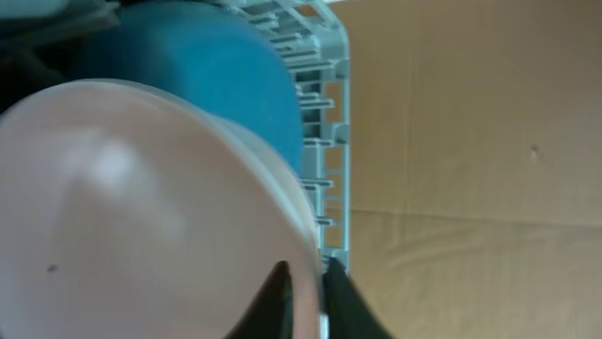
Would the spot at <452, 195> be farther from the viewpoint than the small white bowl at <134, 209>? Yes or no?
Yes
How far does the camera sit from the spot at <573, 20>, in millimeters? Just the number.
474
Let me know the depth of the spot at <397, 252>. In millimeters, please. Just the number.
609
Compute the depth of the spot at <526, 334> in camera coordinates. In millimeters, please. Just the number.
527
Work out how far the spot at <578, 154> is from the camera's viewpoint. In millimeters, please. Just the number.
481
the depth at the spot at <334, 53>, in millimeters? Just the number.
471
